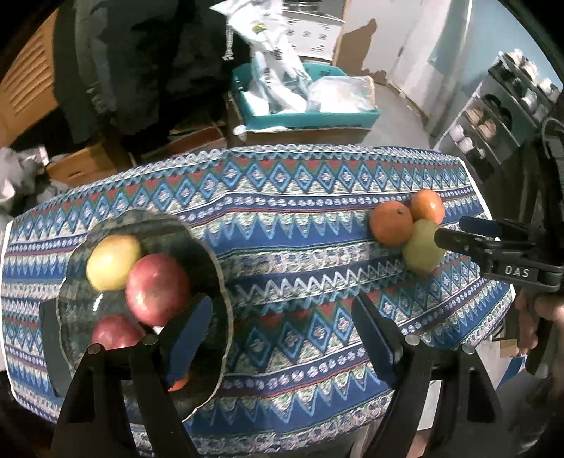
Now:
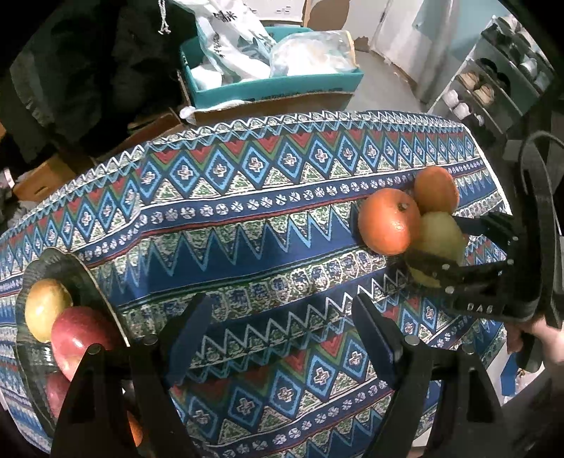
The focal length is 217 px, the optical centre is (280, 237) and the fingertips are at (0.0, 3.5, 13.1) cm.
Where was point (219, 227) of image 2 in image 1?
[280, 214]
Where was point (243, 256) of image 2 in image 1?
[295, 234]
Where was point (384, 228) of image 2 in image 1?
[388, 226]
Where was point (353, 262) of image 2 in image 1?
[365, 249]
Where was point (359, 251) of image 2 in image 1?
[370, 242]
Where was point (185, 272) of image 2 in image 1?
[257, 239]
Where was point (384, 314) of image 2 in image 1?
[386, 288]
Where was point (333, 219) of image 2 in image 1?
[353, 219]
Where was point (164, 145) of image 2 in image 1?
[239, 153]
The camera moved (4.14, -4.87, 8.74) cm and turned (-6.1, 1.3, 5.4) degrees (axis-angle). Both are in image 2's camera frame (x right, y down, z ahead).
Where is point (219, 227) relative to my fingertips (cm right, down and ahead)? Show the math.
Same point in image 1: (280, 214)
Lens distortion: small
Corrected for the turn = (280, 214) rotated by (6.1, -1.3, -5.4) degrees = (272, 191)
Parallax in x = 272 - 219 = 53 px
Pixels from centre = 272 - 280 = -8 px
Depth = (focal length * move right - pixels from centre * move ahead) / parallax = (217 * 4.14 - (-8) * 8.74) / 53 = (898.38 - (-69.92)) / 53 = 968.3 / 53 = 18.3 cm
Right of the camera ~ -5.3 cm
Down from the camera ~ -0.9 cm
From the fingertips = (right, down, depth) - fingertips = (-5.3, -0.9, 18.3) - (0.0, 3.5, 13.1) = (-5.3, -4.4, 5.2) cm
If I closed now, would that point be between the fingertips? no
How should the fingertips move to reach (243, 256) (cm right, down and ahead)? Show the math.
Same point in image 1: (295, 234)
Lens distortion: small
Corrected for the turn = (295, 234) rotated by (6.1, -1.3, -5.4) degrees = (289, 210)
Parallax in x = 289 - 243 = 46 px
Pixels from centre = 289 - 280 = 9 px
Depth = (focal length * move right - pixels from centre * move ahead) / parallax = (217 * 4.14 - 9 * 8.74) / 46 = (898.38 - 78.66) / 46 = 819.72 / 46 = 17.8 cm
Right of the camera = (x - centre x) * depth / focal length = (243 - 280) * 17.8 / 217 = -3.0 cm
Down from the camera = (y - centre y) * depth / focal length = (256 - 237) * 17.8 / 217 = 1.6 cm
From the fingertips = (right, down, depth) - fingertips = (-3.0, 1.6, 17.8) - (0.0, 3.5, 13.1) = (-3.0, -1.9, 4.7) cm
If I closed now, would that point be between the fingertips? no
